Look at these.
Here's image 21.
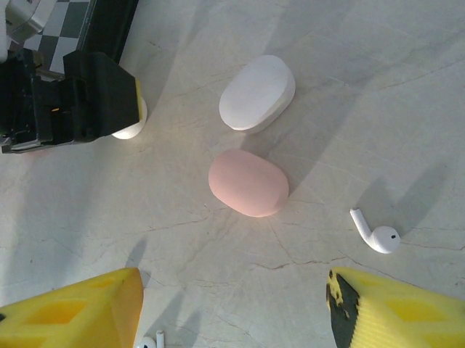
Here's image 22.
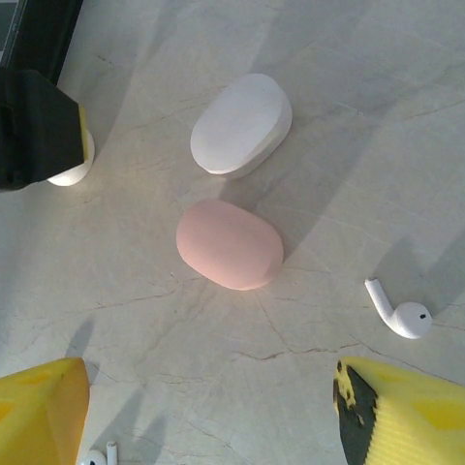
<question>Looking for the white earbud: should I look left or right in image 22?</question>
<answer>Right.</answer>
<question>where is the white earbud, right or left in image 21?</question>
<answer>Right.</answer>
